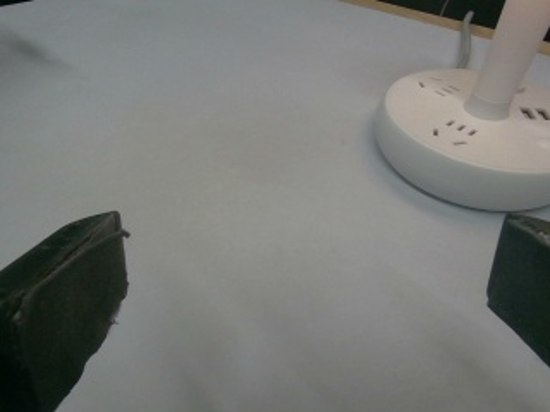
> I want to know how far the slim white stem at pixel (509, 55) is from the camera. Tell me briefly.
Looks like 18.7 cm.
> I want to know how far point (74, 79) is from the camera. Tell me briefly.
Looks like 30.6 cm.
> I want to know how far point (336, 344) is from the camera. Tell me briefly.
Looks like 14.7 cm.
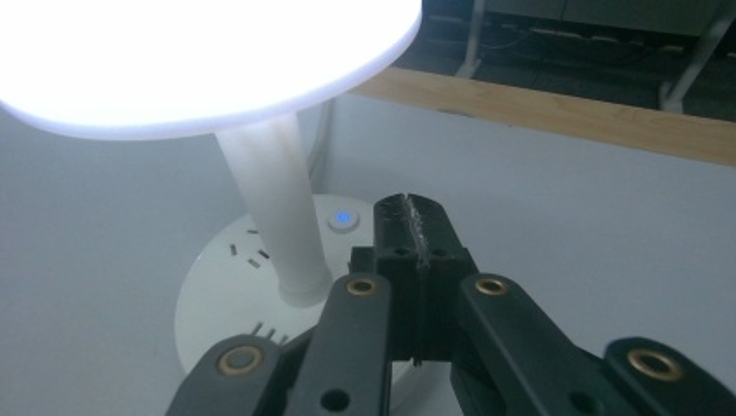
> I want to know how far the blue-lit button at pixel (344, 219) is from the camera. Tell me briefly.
Looks like 19.1 cm.
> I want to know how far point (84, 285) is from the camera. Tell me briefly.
Looks like 20.5 cm.
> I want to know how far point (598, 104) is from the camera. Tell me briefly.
Looks like 35.1 cm.
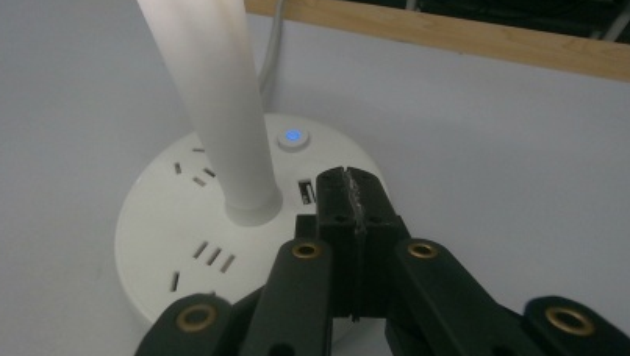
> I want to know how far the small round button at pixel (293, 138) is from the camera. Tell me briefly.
Looks like 16.3 cm.
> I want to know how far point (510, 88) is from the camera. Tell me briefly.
Looks like 23.7 cm.
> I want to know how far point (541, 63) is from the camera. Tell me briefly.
Looks like 28.8 cm.
